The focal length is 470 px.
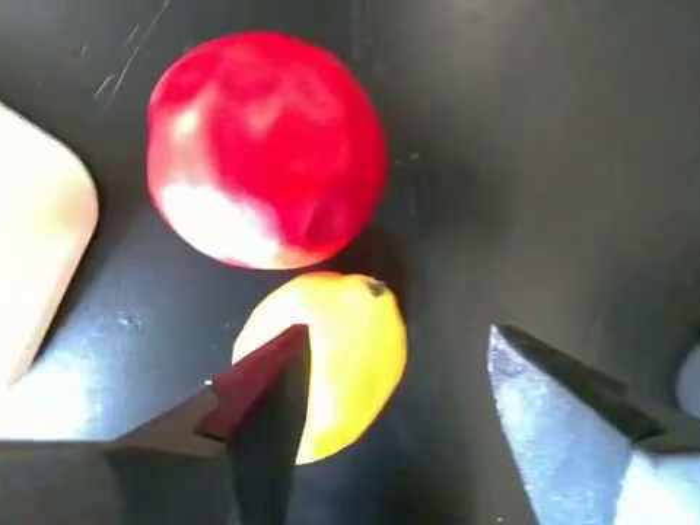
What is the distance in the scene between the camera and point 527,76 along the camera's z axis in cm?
15.3

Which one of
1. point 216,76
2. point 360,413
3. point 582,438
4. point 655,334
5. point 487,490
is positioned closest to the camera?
point 582,438

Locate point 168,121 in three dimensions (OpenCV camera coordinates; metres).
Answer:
(-0.044, -0.034, 0.117)

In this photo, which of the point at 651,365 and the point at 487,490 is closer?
the point at 651,365

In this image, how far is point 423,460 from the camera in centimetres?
20.0

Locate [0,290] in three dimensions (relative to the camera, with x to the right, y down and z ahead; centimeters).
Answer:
(-13.6, 1.1, 18.6)

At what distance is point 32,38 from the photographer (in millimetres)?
173

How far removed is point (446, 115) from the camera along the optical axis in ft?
0.53

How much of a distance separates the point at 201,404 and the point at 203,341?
0.453ft

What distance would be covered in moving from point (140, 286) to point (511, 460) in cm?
16.9

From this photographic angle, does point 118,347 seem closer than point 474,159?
No

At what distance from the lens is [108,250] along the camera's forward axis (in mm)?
192

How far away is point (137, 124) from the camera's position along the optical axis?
0.577 feet

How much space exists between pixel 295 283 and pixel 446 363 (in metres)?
0.07

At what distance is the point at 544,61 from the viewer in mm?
151

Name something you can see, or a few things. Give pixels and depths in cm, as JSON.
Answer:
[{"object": "red tomato", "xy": [264, 149], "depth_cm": 11.3}, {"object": "lemon", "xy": [328, 358], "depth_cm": 13.9}]

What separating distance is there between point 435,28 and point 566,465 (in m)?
0.14

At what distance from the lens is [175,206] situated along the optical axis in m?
0.12
